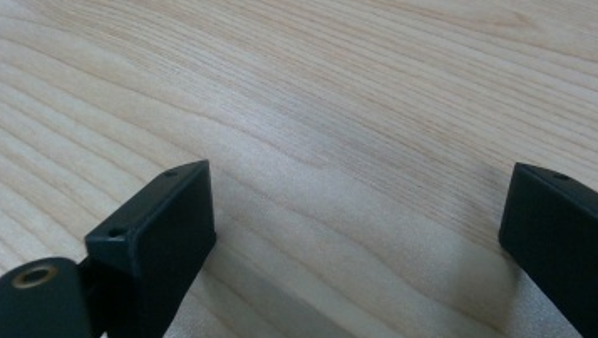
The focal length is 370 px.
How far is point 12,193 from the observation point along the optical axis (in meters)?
0.114

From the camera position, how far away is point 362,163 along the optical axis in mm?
111

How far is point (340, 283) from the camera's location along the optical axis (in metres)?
0.096

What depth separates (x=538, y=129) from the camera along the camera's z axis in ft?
0.369

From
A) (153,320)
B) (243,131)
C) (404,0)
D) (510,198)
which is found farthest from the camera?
(404,0)

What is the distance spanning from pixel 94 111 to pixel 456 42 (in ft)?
0.428

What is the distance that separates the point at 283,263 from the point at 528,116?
0.092 metres

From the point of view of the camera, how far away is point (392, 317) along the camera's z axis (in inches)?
3.58

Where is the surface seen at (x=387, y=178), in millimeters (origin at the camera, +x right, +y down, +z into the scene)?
(27, 3, 108)

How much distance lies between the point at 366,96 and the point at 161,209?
0.265ft

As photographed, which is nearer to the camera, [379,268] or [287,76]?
[379,268]

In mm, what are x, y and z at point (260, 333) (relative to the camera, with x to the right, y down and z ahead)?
(-9, 41, 92)

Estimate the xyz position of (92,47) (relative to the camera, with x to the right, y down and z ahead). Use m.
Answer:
(-0.077, -0.046, 0.141)

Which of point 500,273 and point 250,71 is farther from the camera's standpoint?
point 250,71

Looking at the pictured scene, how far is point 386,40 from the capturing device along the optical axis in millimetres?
134

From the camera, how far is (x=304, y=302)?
0.309 feet

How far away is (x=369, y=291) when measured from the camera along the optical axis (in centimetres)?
9.4

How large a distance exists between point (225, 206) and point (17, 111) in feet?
0.272

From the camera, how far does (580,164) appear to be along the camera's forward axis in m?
0.106

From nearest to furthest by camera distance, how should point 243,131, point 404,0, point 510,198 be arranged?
1. point 510,198
2. point 243,131
3. point 404,0

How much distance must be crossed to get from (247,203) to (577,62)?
0.412ft

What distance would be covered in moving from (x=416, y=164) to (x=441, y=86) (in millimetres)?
33

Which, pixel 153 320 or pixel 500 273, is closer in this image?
pixel 153 320
